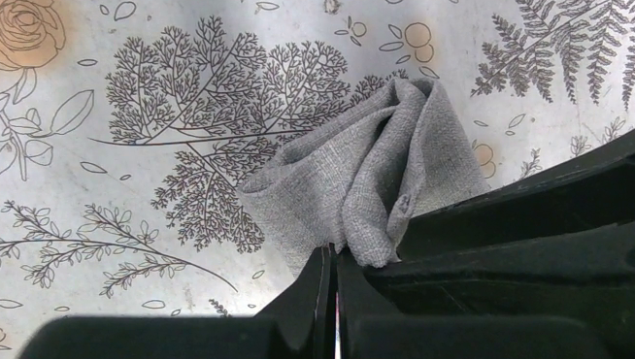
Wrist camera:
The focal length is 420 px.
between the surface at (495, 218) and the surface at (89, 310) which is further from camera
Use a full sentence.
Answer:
Of the surface at (495, 218) and the surface at (89, 310), the one farther from the camera is the surface at (89, 310).
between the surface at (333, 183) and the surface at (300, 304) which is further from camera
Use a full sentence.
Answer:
Of the surface at (333, 183) and the surface at (300, 304), the one farther from the camera is the surface at (333, 183).
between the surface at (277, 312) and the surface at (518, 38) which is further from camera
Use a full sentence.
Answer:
Of the surface at (277, 312) and the surface at (518, 38), the one farther from the camera is the surface at (518, 38).
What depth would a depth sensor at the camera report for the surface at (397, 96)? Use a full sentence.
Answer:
Judging by eye, the surface at (397, 96) is 161 millimetres from the camera.
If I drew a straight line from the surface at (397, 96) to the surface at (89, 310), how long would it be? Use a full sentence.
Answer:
distance from the surface at (397, 96) to the surface at (89, 310) is roughly 148 millimetres
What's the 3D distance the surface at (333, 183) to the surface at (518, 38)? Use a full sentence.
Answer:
From the surface at (333, 183) to the surface at (518, 38) it is 110 millimetres.
